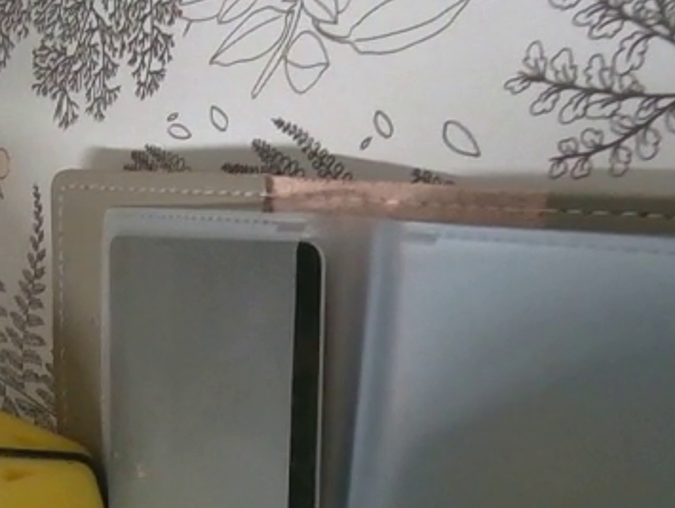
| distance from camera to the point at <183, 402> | 134 millimetres. |
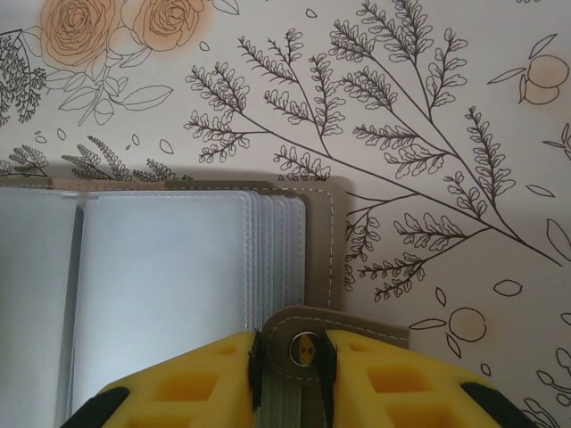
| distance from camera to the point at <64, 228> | 119 millimetres. |
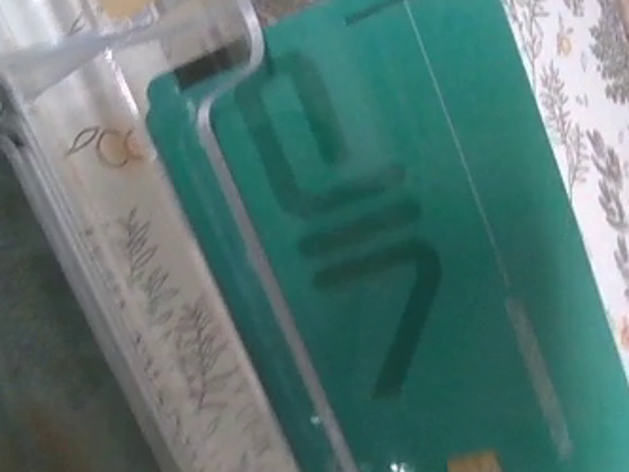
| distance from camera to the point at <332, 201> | 112 millimetres. |
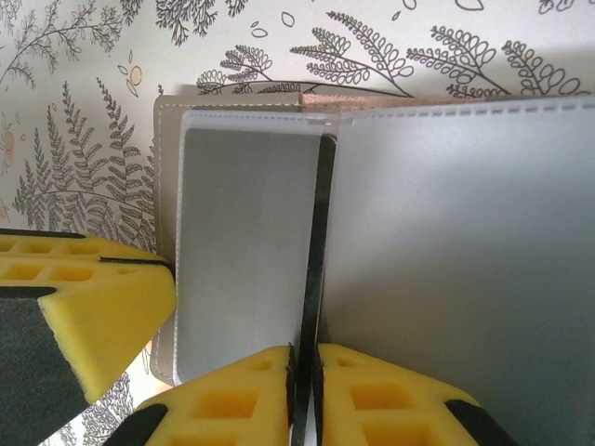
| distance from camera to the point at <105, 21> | 150 millimetres. |
